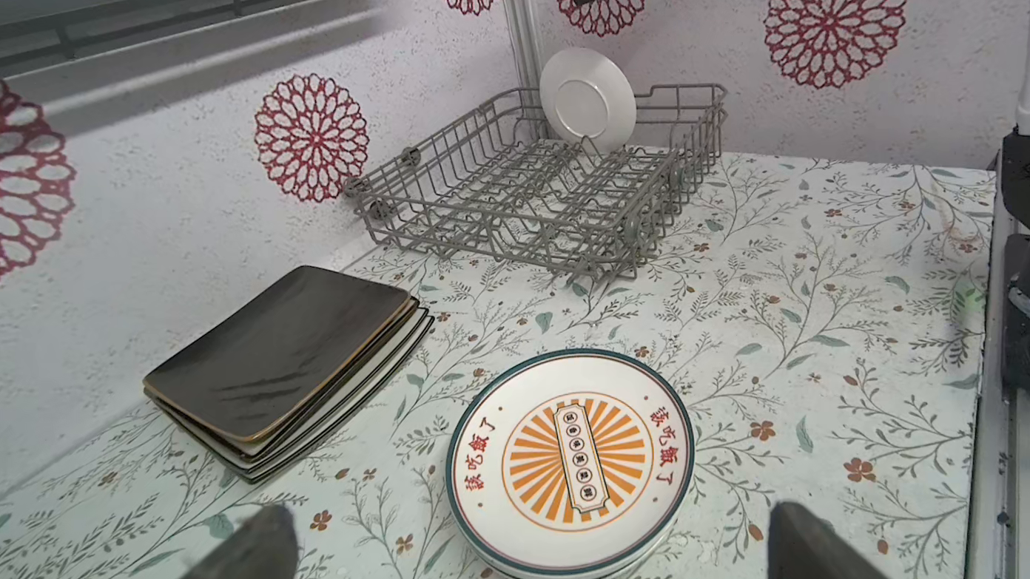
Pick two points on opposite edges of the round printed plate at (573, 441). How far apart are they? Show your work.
Actual span ≈ 17.9 cm
Edge pixels: (448, 465), (692, 465)
Span in the image = 692 − 448 = 244 px
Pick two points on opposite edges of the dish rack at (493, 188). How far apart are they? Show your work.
Actual span ≈ 53.7 cm
Edge pixels: (345, 192), (700, 182)
Span in the image = √((700 − 345)² + (192 − 182)²) = 355 px
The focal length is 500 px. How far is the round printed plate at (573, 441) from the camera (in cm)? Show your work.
Distance = focal length × actual span / span in the image = 500 × 17.9 / 244 = 36.7 cm
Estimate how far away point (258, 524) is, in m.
0.087
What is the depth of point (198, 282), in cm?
64.1
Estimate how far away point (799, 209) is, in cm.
61.7
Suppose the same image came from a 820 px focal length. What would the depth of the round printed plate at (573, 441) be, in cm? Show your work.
Distance = focal length × actual span / span in the image = 820 × 17.9 / 244 = 60.2 cm
